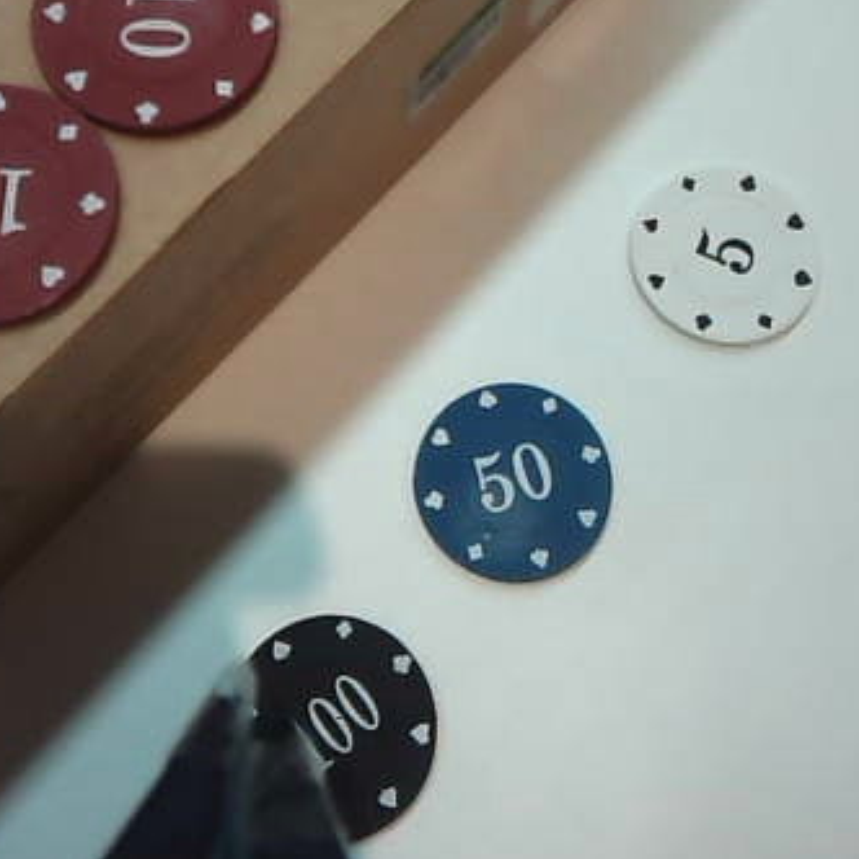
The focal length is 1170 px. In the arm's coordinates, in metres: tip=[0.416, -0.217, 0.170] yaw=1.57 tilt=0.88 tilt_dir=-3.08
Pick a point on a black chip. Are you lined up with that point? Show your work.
Black chip: at (345, 723)
Going straight down, the gripper lands at: (353, 741)
Error right in the picture ≈ -0.001 m
Error up in the picture ≈ 0.003 m
Picture right, in the arm's axes = (cos(yaw), sin(yaw)) = (cos(1.57), sin(1.57)) = (0.001, 1.000)
Picture up, in the arm's axes = (-sin(yaw), cos(yaw)) = (-1.000, 0.001)
Move = error right · picture right + error up · picture up = -0.001 · (0.001, 1.000) + 0.003 · (-1.000, 0.001) = (-0.003, -0.001) m
Target = tip + move = (0.416, -0.217) + (-0.003, -0.001) = (0.413, -0.218) m
Length of the move = √((-0.003)² + (-0.001)²) = 0.003 m
Lined up (within 0.02 m)? 0.003 < 0.02, so yes
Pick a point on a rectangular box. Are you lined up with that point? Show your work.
Rectangular box: at (187, 254)
Going straight down, the gripper lands at: (353, 741)
Error right in the picture ≈ -0.023 m
Error up in the picture ≈ 0.071 m
Picture right, in the arm's axes = (cos(yaw), sin(yaw)) = (cos(1.57), sin(1.57)) = (0.001, 1.000)
Picture up, in the arm's axes = (-sin(yaw), cos(yaw)) = (-1.000, 0.001)
Move = error right · picture right + error up · picture up = -0.023 · (0.001, 1.000) + 0.071 · (-1.000, 0.001) = (-0.071, -0.023) m
Target = tip + move = (0.416, -0.217) + (-0.071, -0.023) = (0.345, -0.240) m
Length of the move = √((-0.071)² + (-0.023)²) = 0.075 m
Lined up (within 0.02 m)? 0.075 ≥ 0.02, so no
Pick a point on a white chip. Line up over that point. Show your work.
White chip: at (725, 254)
Going straight down, the gripper lands at: (353, 741)
Error right in the picture ≈ 0.076 m
Error up in the picture ≈ 0.095 m
Picture right, in the arm's axes = (cos(yaw), sin(yaw)) = (cos(1.57), sin(1.57)) = (0.001, 1.000)
Picture up, in the arm's axes = (-sin(yaw), cos(yaw)) = (-1.000, 0.001)
Move = error right · picture right + error up · picture up = 0.076 · (0.001, 1.000) + 0.095 · (-1.000, 0.001) = (-0.095, 0.076) m
Target = tip + move = (0.416, -0.217) + (-0.095, 0.076) = (0.321, -0.141) m
Length of the move = √((-0.095)² + 0.076²) = 0.122 m
Lined up already (within 0.02 m)? 0.122 ≥ 0.02, so no
